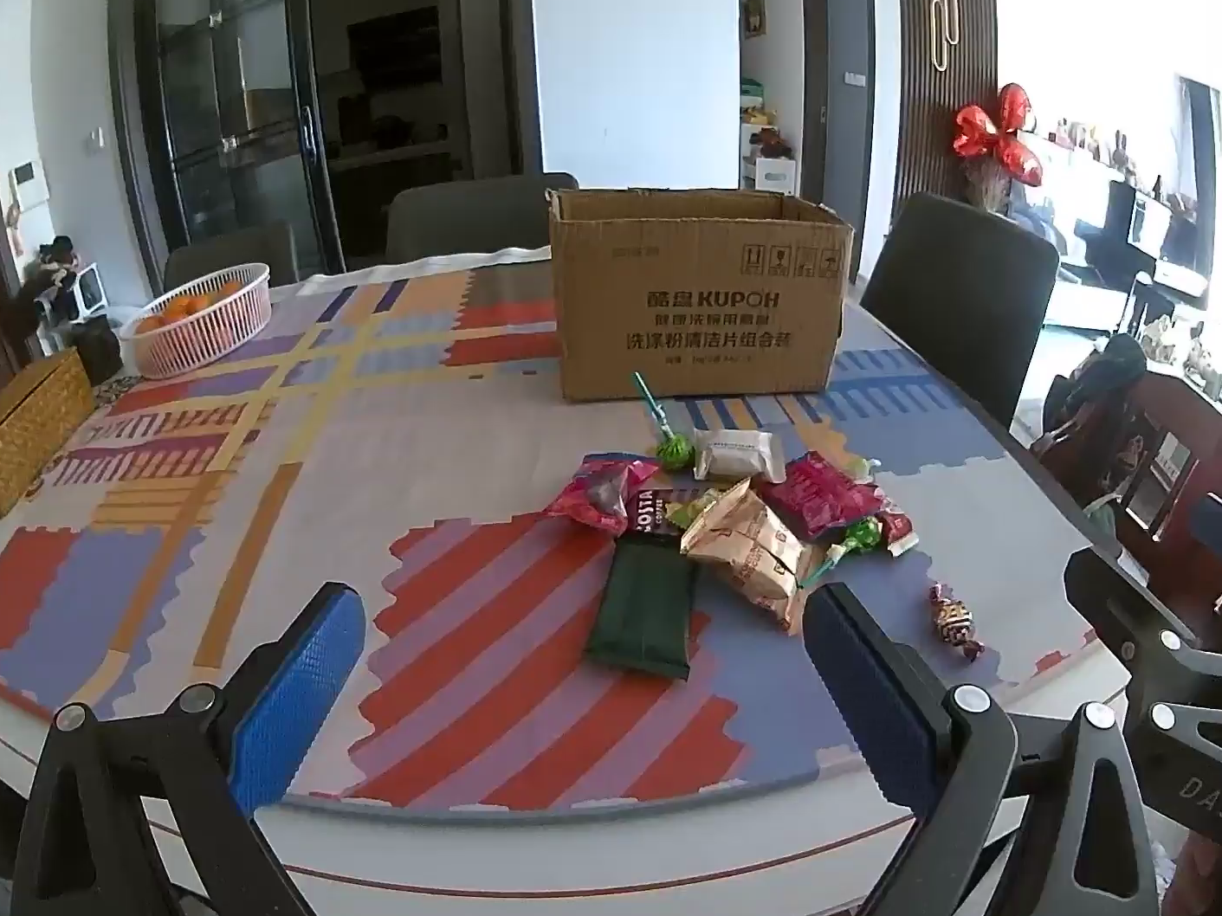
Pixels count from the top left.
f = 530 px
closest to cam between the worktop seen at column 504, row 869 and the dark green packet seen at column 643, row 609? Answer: worktop
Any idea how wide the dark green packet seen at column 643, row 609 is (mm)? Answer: 48
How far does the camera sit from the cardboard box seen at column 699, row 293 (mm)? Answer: 383
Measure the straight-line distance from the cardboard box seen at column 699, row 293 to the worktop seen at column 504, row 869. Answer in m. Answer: 0.379
